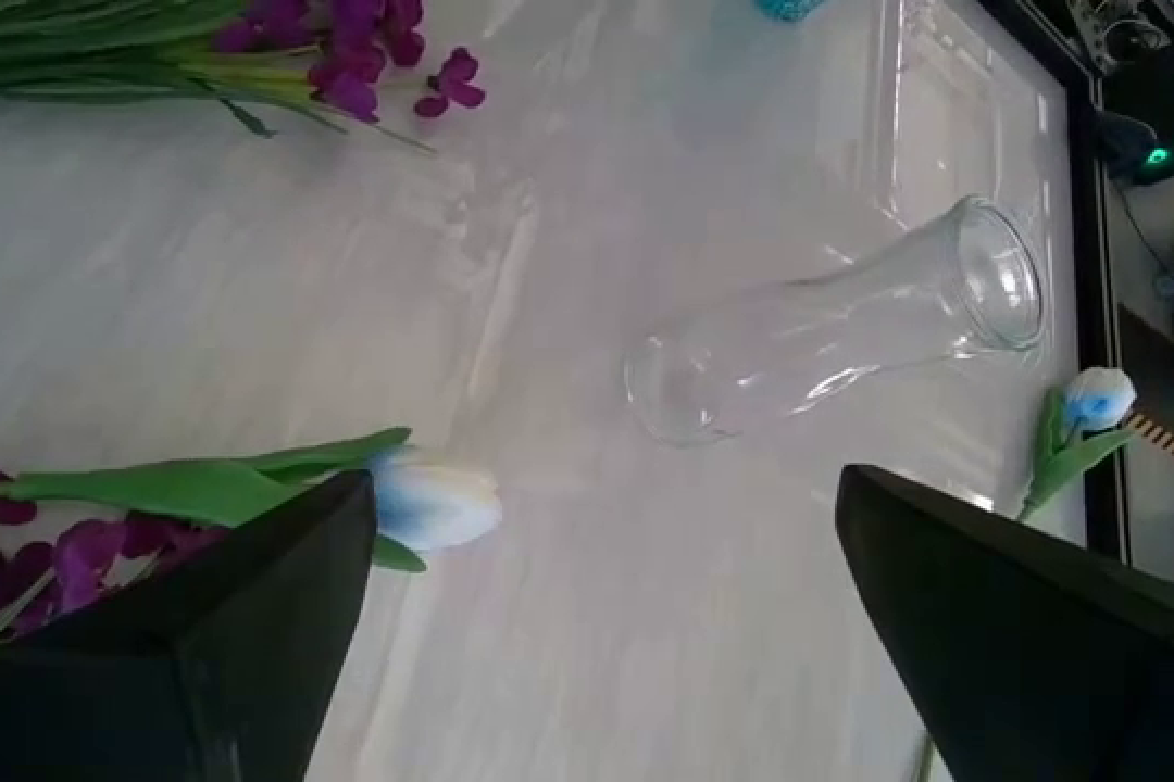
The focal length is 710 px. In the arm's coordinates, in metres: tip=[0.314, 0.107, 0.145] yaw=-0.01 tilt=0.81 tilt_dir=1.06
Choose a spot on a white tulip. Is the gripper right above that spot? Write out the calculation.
White tulip: pixel (429, 505)
Where the gripper would land: (386, 563)
Offset right in the image ≈ 0.013 m
Offset up in the image ≈ 0.019 m
Image right, in the arm's axes = (cos(yaw), sin(yaw)) = (cos(-0.01), sin(-0.01)) = (1.000, -0.010)
Image up, in the arm's axes = (-sin(yaw), cos(yaw)) = (0.010, 1.000)
Move = offset right × image right + offset up × image up = 0.013 × (1.000, -0.010) + 0.019 × (0.010, 1.000) = (0.013, 0.019) m
Goal = tip + move = (0.314, 0.107) + (0.013, 0.019) = (0.327, 0.126) m
Distance to move = √(0.013² + 0.019²) = 0.023 m
Lined up (within 0.02 m)? 0.023 ≥ 0.02, so no
